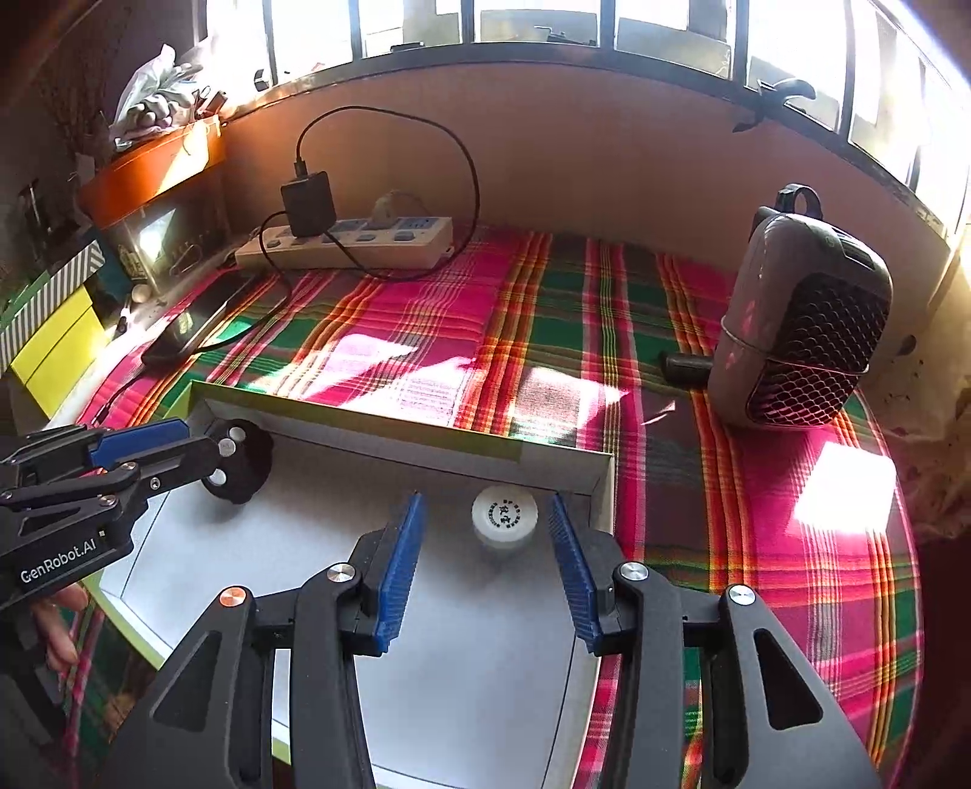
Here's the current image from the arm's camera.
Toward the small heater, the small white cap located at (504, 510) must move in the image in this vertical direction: up.
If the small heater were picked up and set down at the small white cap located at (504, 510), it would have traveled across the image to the left.
